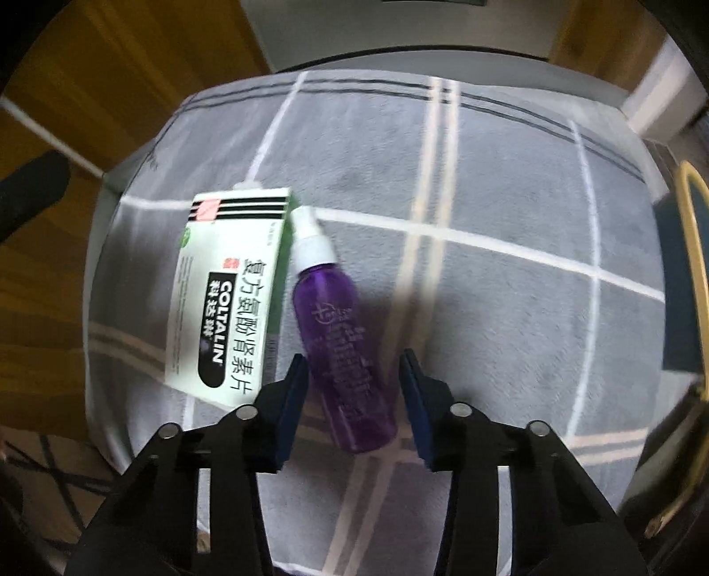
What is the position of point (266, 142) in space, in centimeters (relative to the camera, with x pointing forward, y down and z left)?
(17.4, -11.2, 6.6)

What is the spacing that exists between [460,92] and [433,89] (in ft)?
0.07

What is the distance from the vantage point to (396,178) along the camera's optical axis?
0.16 metres

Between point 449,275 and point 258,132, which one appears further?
point 258,132

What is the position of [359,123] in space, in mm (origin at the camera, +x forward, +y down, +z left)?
(168, -120, -3)

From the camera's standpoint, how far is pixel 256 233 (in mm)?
142

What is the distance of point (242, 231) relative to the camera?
143mm

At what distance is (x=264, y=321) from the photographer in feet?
0.43

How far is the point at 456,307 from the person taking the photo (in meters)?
0.14

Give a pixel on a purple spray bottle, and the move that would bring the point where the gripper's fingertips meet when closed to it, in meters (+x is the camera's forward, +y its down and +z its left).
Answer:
[341, 346], offset (-0.017, -0.014, 0.007)

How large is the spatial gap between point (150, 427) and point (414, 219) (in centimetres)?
23.9

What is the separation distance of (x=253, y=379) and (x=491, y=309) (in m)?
0.13

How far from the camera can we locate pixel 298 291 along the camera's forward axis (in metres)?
0.12

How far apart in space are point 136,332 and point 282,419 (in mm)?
163

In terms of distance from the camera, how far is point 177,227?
0.551 feet

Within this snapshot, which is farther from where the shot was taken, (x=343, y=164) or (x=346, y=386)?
(x=343, y=164)

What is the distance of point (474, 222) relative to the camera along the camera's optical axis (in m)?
0.15

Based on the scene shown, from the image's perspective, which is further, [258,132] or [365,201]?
[258,132]
